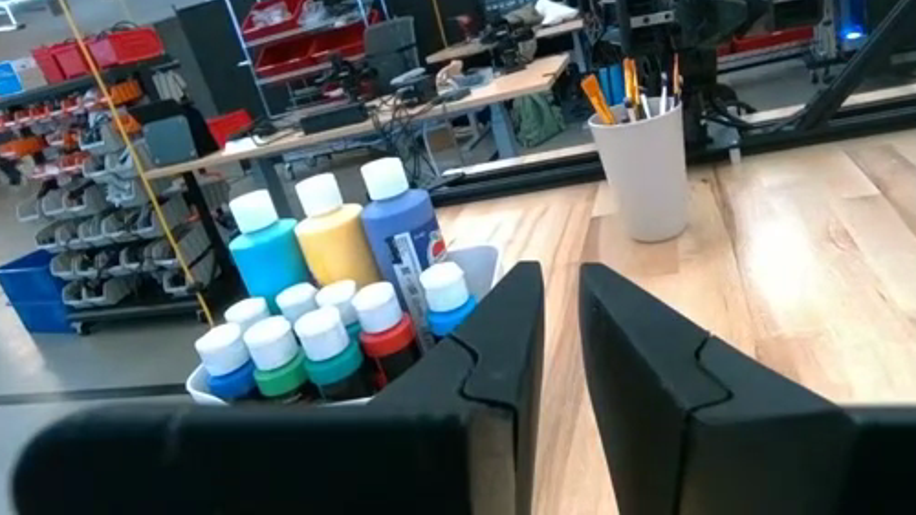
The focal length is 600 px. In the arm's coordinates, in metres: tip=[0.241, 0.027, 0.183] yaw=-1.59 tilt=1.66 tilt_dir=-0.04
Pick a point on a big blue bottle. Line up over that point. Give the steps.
Big blue bottle: pixel (266, 248)
Spot straight below the gripper: below the picture
Error right in the picture ≈ -0.192 m
Error up in the picture ≈ 0.279 m
Picture right, in the arm's axes = (cos(yaw), sin(yaw)) = (cos(-1.59), sin(-1.59)) = (-0.019, -1.000)
Picture up, in the arm's axes = (-sin(yaw), cos(yaw)) = (1.000, -0.019)
Move = error right * picture right + error up * picture up = -0.192 * (-0.019, -1.000) + 0.279 * (1.000, -0.019) = (0.283, 0.187) m
Target = tip + move = (0.241, 0.027) + (0.283, 0.187) = (0.524, 0.214) m
Length of the move = sqrt(0.283^2 + 0.187^2) = 0.339 m
Lined up to begin with (within 0.02 m)? 0.339 >= 0.02, so no
